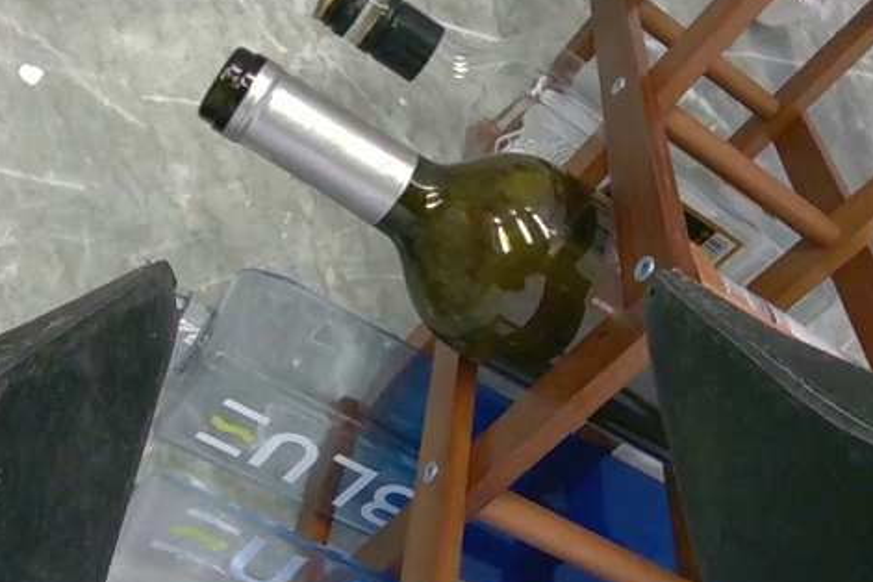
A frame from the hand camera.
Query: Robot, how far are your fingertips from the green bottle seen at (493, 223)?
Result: 119 mm.
